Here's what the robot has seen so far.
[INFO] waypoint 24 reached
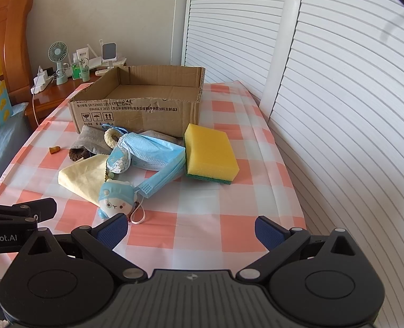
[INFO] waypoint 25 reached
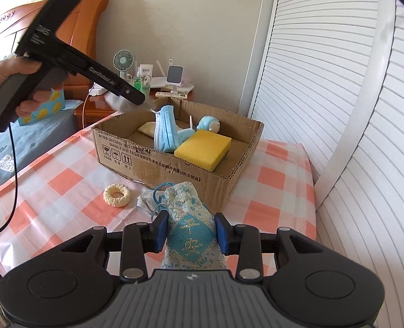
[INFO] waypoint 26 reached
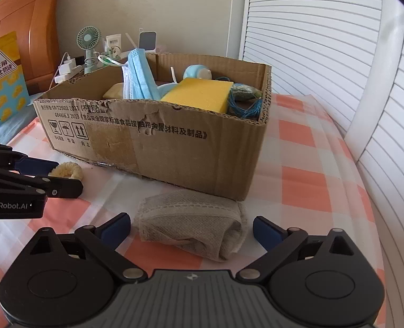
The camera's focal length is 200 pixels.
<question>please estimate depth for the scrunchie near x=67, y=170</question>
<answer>~0.166 metres.</answer>
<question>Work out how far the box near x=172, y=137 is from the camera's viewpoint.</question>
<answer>~0.135 metres.</answer>
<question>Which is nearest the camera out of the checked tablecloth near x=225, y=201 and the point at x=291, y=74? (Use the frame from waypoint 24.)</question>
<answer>The checked tablecloth near x=225, y=201.</answer>
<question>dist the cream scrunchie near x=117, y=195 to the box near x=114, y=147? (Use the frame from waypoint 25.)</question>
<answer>~0.076 metres.</answer>
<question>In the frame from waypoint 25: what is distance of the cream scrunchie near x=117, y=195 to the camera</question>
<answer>~0.287 metres.</answer>
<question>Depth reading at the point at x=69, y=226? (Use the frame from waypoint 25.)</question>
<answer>~0.224 metres.</answer>
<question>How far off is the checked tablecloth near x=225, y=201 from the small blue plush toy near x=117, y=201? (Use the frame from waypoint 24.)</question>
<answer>~0.142 metres.</answer>
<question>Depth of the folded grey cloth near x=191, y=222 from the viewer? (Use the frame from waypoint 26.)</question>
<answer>~0.124 metres.</answer>
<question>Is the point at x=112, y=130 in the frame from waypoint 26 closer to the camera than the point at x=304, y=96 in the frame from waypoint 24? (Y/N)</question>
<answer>Y.</answer>
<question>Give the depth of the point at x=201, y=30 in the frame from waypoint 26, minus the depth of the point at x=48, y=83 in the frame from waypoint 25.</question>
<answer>0.627 metres.</answer>
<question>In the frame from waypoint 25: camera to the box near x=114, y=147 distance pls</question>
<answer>~0.292 metres.</answer>
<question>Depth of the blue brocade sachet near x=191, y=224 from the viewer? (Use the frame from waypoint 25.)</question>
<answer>~0.123 metres.</answer>
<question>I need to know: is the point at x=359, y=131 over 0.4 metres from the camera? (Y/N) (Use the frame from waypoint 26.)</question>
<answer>N.</answer>
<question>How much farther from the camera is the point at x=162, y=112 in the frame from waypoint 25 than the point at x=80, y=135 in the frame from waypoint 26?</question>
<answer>0.179 metres.</answer>
